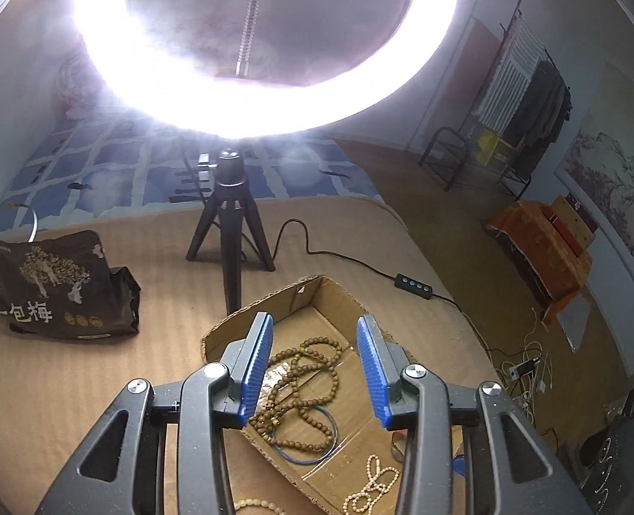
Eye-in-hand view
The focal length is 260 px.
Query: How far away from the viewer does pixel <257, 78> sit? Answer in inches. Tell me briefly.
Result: Pixel <257, 78> appears at a camera distance of 5.7 inches.
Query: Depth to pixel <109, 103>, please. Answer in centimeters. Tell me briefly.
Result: The distance between the lens and pixel <109, 103> is 55.7 centimeters.
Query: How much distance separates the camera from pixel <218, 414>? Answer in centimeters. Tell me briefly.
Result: Pixel <218, 414> appears at a camera distance of 6.5 centimeters.
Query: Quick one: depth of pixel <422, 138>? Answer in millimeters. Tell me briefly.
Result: From where the picture was taken, pixel <422, 138> is about 1869 millimeters away.
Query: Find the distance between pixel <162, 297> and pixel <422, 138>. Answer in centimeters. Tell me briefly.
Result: Measured in 3D, the distance from pixel <162, 297> to pixel <422, 138> is 215.5 centimeters.
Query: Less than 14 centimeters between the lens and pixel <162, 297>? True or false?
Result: false
